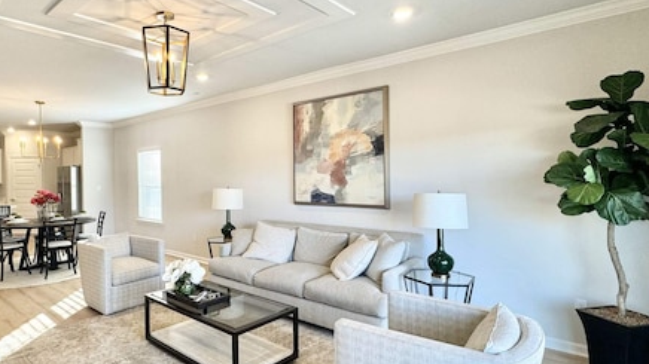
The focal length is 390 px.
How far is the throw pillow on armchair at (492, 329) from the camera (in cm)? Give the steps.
Edge pixels: (505, 306), (469, 349)
True size ≈ 25.1 cm
Apparent size = √((505 - 469)² + (349 - 306)²) = 56 px
Distance = focal length × true size / apparent size = 390 × 25.1 / 56 = 174.8 cm
